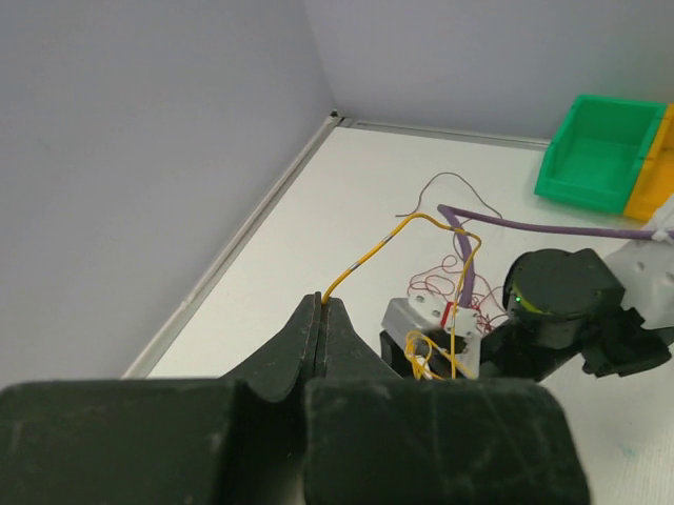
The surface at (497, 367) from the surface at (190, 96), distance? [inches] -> 22.6 inches
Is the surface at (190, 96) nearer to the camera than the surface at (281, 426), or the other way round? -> the surface at (281, 426)
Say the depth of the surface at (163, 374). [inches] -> 25.3 inches
